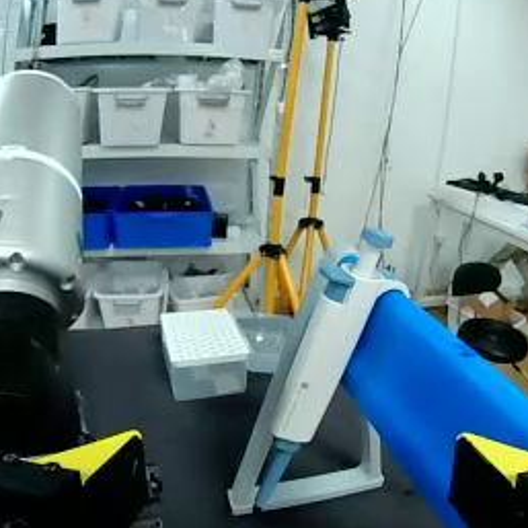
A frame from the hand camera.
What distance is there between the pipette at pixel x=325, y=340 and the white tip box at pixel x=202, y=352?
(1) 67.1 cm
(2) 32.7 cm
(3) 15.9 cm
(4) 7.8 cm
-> 2
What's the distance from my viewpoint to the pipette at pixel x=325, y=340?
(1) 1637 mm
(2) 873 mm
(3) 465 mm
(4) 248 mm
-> 4
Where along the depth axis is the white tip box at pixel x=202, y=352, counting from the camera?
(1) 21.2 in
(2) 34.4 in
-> 1
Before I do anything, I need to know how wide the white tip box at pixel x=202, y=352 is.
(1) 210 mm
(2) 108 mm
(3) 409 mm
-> 2
